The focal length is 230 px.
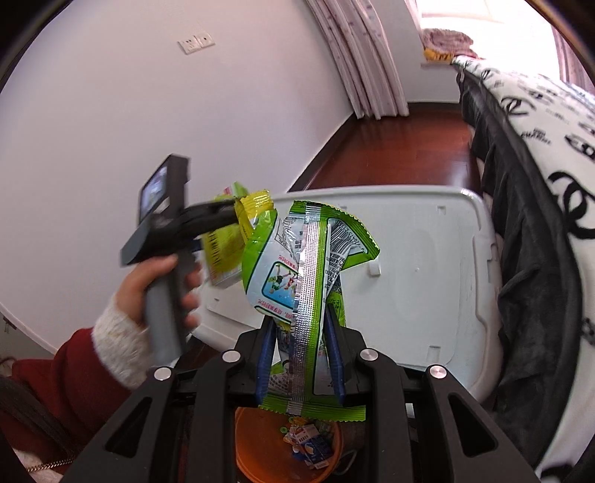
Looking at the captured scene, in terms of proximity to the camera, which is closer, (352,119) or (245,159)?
(245,159)

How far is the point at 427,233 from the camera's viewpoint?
15.23 inches

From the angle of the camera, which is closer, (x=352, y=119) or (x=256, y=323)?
(x=256, y=323)

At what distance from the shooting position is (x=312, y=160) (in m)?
1.344

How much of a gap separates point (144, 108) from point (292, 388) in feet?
2.949

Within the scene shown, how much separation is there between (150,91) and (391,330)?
99.0cm

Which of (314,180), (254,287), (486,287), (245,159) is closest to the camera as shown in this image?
(254,287)

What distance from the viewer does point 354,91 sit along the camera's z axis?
153.3 cm

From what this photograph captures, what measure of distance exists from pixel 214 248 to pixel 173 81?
2.674 ft

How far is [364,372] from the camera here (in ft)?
0.229

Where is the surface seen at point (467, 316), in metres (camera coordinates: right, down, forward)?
(0.251, 0.089, 0.267)

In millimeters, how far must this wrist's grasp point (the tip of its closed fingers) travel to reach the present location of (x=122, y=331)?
167

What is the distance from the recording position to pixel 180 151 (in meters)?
0.694

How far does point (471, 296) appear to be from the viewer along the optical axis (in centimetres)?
28.1

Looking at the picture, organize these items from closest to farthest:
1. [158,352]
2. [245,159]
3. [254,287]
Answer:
1. [254,287]
2. [158,352]
3. [245,159]

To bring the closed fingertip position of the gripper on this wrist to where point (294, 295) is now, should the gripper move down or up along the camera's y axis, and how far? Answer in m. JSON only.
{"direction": "up", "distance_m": 0.019}

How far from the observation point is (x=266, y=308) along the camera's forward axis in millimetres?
102

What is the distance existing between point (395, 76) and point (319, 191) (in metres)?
1.552

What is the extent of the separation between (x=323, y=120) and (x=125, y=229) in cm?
137.8

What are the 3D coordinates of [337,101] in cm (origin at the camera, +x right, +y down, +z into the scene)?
(29.1, -122.7, 148.1)

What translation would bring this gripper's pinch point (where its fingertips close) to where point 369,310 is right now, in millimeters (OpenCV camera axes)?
(111, 50, 220)

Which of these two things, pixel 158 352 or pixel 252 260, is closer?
pixel 252 260

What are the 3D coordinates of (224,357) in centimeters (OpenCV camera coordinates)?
(-2.8, 3.7, 7.5)

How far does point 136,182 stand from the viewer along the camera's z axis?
590 mm

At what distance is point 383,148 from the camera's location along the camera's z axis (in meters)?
1.313

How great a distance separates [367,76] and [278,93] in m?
0.915

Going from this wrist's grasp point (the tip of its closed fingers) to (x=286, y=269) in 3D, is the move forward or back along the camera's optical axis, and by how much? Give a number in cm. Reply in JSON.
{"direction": "back", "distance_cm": 2.5}
